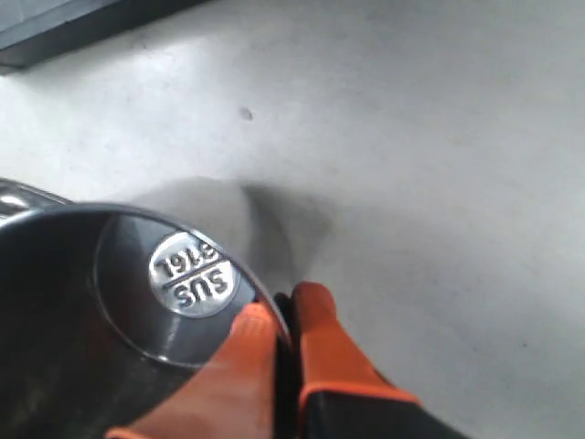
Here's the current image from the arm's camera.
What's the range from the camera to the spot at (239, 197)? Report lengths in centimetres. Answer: Approximately 17.2 centimetres.
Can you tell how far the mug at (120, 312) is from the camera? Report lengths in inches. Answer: That's 5.9 inches.
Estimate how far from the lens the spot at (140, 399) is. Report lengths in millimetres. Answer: 141 millimetres.
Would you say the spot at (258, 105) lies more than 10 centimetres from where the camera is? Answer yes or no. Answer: yes
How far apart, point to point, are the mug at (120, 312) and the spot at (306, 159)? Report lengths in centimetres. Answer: About 8.1 centimetres, straight-line.
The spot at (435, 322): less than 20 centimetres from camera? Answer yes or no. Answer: yes
